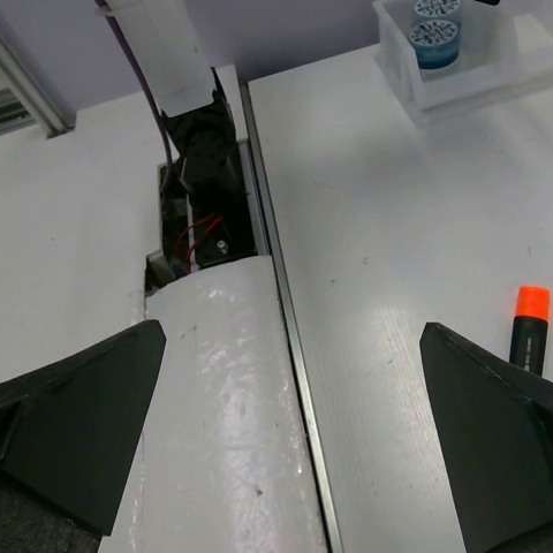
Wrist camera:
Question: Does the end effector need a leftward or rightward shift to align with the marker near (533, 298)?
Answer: right

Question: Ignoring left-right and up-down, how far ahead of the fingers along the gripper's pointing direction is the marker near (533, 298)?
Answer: 156 mm

